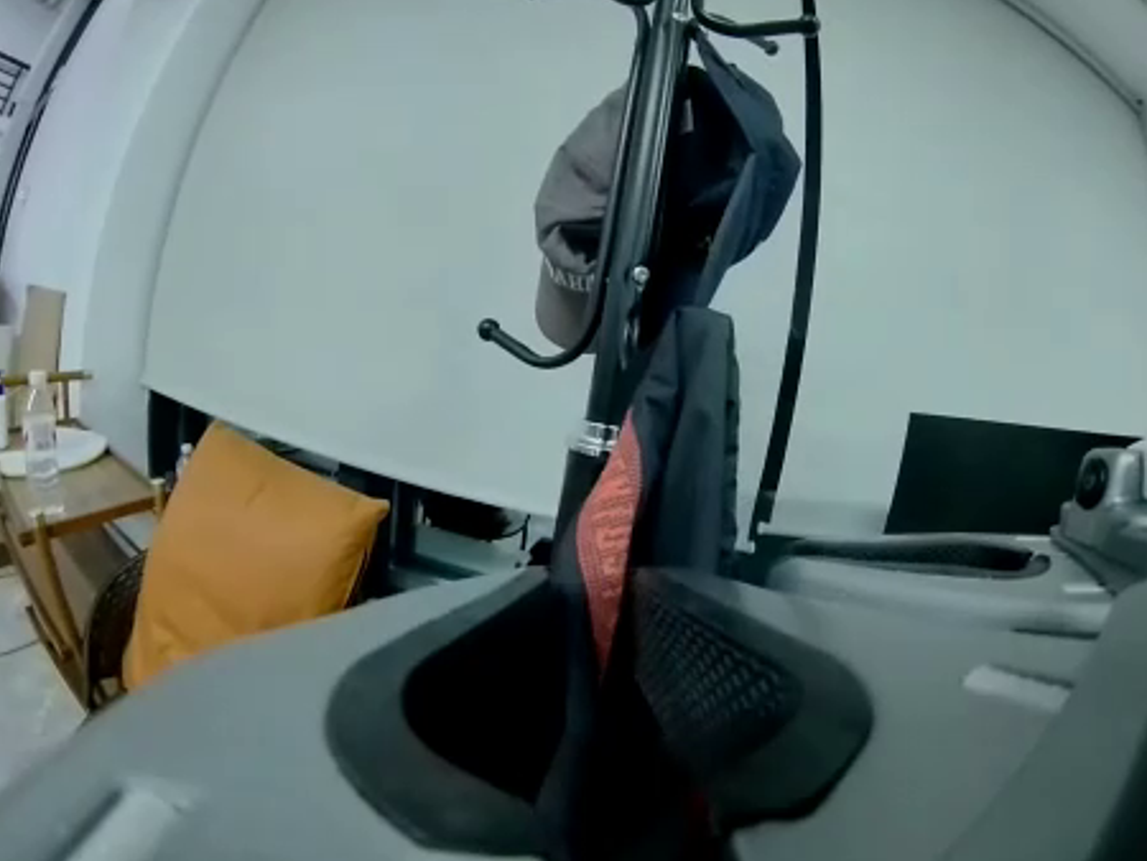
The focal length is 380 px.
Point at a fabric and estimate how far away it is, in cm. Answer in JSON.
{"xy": [258, 546], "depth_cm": 40.5}
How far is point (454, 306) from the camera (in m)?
0.678
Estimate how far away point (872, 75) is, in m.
0.629
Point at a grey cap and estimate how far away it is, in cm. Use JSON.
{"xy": [569, 207], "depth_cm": 31.9}
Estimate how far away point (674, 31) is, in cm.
25.9
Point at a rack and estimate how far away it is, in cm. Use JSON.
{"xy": [628, 273], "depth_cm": 26.7}
